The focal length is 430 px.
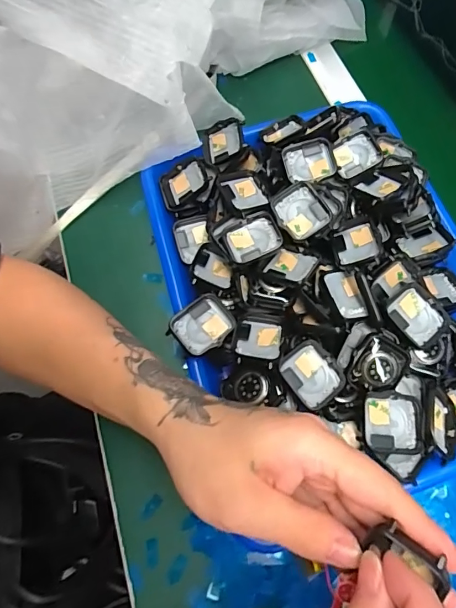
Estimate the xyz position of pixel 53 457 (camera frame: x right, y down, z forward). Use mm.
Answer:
(-152, 131, 436)

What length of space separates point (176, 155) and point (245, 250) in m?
0.128

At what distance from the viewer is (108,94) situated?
0.395 m

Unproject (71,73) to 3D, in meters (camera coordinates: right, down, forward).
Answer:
(-0.140, -0.211, 0.380)

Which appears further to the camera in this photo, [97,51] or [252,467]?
[97,51]

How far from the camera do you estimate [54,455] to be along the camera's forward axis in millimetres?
437

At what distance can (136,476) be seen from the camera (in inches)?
13.63

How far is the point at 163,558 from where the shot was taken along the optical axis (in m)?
0.332

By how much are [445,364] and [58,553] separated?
0.337 m

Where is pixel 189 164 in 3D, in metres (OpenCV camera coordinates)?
(-0.033, -0.129, 0.382)

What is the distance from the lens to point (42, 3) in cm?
32.5

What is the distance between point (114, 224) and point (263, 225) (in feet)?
0.523

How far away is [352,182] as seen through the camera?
1.135 feet

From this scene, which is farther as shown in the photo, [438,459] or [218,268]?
[218,268]

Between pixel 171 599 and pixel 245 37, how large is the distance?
47.2cm

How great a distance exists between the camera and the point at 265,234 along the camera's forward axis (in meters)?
0.340

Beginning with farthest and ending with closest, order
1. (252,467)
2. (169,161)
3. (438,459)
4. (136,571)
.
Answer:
(169,161), (136,571), (438,459), (252,467)

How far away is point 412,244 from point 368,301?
0.253 ft

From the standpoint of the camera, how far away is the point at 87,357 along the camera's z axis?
0.286m

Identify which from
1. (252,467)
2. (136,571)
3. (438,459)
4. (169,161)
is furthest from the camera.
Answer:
(169,161)

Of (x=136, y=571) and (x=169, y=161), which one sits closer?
(x=136, y=571)

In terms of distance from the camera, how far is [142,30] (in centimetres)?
32.2

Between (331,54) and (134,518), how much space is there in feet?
1.642
